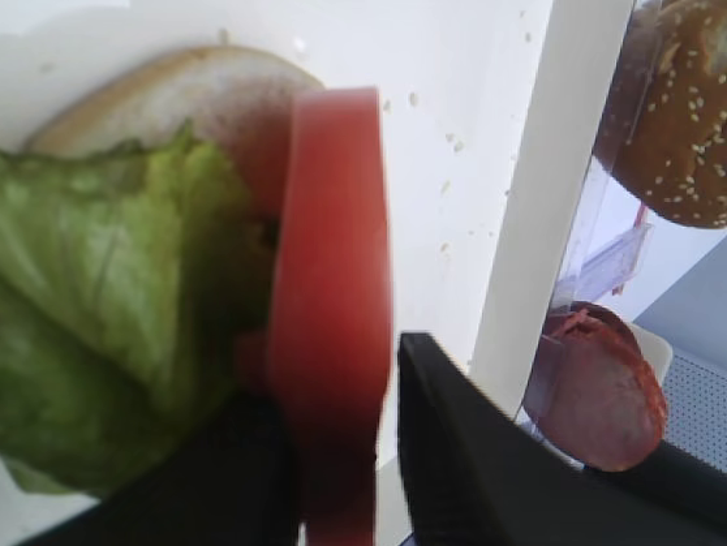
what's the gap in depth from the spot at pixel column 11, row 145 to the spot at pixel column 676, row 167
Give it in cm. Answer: 12.8cm
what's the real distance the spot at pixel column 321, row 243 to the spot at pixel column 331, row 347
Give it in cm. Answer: 1.4cm
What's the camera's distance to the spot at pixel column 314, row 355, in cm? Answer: 8.8cm
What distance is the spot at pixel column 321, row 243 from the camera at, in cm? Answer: 8.7cm
